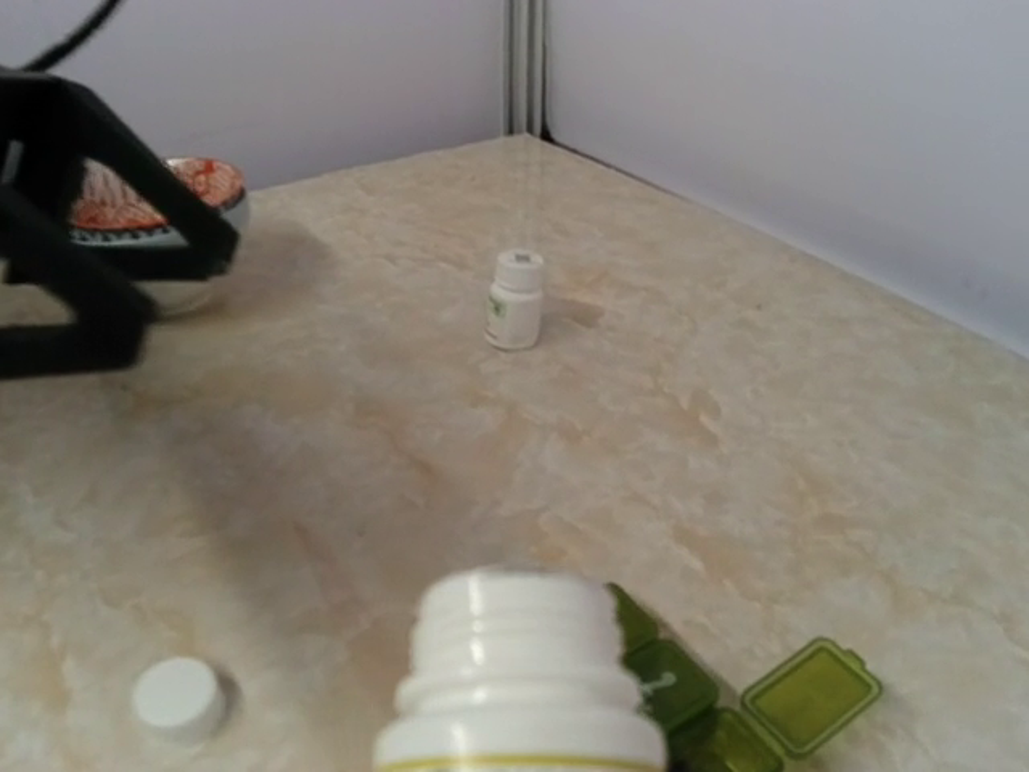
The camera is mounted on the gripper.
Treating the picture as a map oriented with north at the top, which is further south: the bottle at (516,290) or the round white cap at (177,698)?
the round white cap

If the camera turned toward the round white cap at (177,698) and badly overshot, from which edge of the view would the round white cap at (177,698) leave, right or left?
right

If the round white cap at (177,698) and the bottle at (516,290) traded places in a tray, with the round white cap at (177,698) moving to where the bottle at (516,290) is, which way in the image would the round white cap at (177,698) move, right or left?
right

